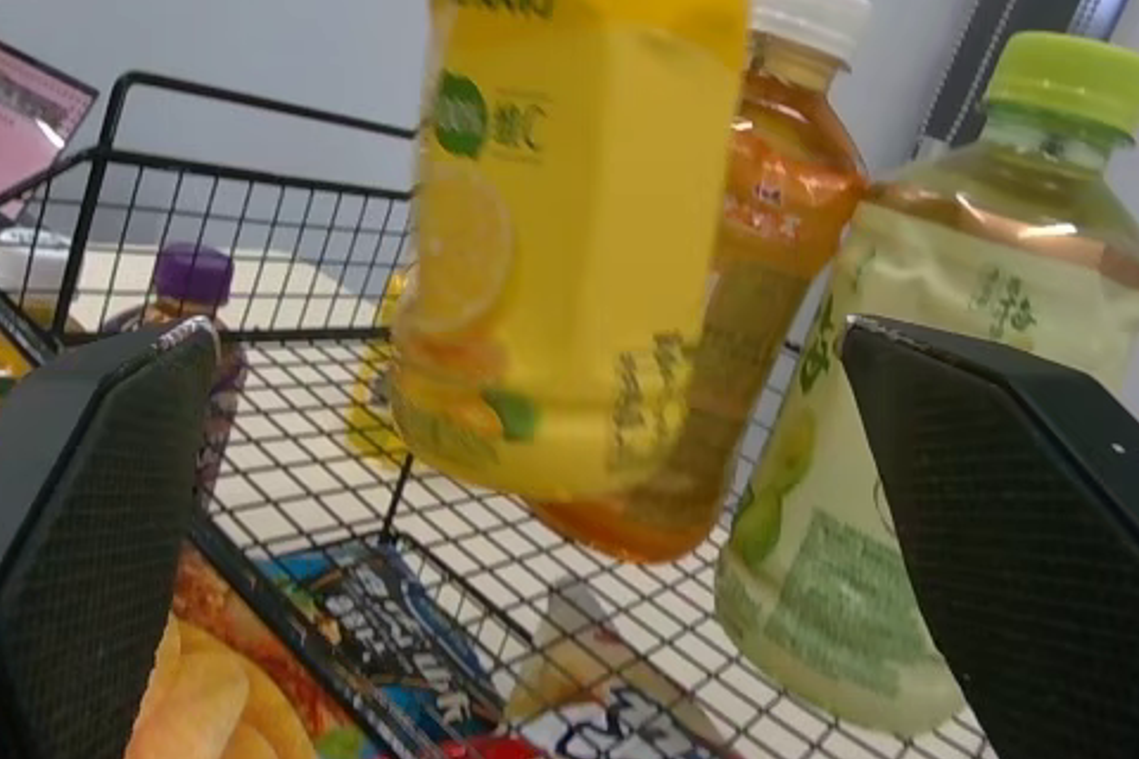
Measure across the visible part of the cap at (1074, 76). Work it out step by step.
Real size ≈ 1.6 cm
Opposite edges: (1065, 113), (1083, 40)
Size in pixels = √((1083 − 1065)² + (113 − 40)²) = 75 px
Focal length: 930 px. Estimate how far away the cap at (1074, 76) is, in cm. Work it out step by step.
Depth = focal length × real size / size in pixels = 930 × 1.6 / 75 = 19.8 cm
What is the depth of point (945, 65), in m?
0.703
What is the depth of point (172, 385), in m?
0.085
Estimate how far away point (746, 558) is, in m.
0.242
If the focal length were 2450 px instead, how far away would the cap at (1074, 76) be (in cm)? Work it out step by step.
Depth = focal length × real size / size in pixels = 2450 × 1.6 / 75 = 52.3 cm
